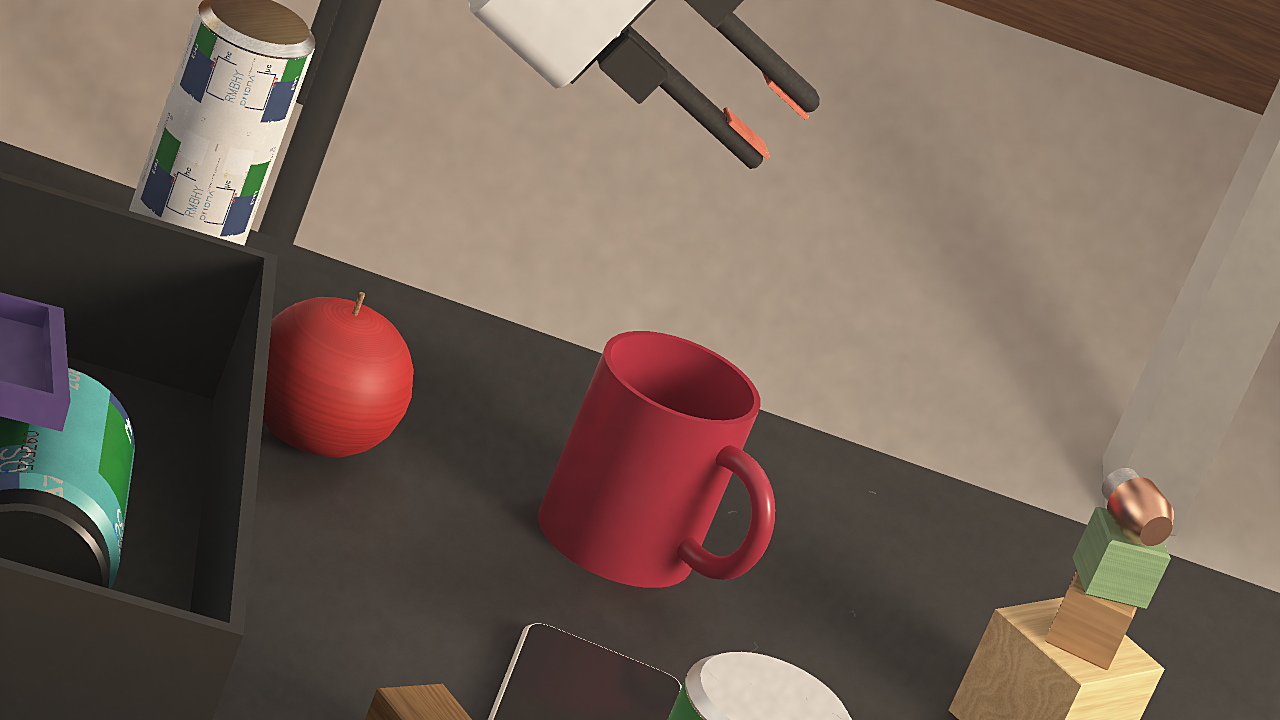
**Question:** Please tell me the depth of point 14,408 as seen from the camera.
**Answer:** Around 1.65 m.

**Question:** What's the camera depth reading for the cube at 1049,674?
**Answer:** Somewhere near 1.89 m.

**Question:** please estimate depth for the block at 1089,625
**Answer:** Maybe 1.89 m.

**Question:** Taking 1 m as the threshold, is the plug at 1138,507 beyond it from the camera? Return a boolean.
**Answer:** true

**Question:** Let me check the distance from the block at 1089,625 to the plug at 1138,507.
**Answer:** It's about 0.06 m.

**Question:** Estimate the camera's range to point 1070,677.
**Answer:** About 1.89 m from the camera.

**Question:** Tell me the distance from the viewpoint to the can at 225,117.
**Answer:** I'd estimate 1.96 m.

**Question:** camera to point 84,377 distance pls
**Answer:** Close to 1.77 m.

